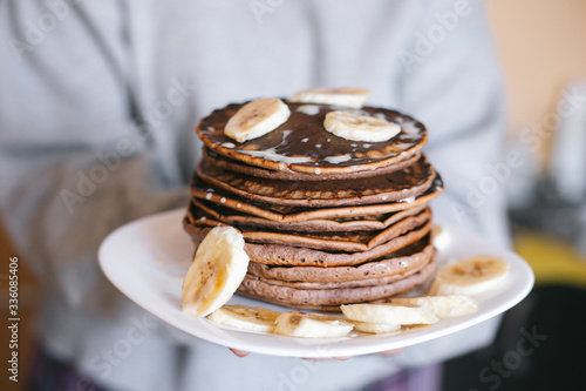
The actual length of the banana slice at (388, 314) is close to 4.5cm.
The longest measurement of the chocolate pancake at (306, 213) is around 11.7cm.
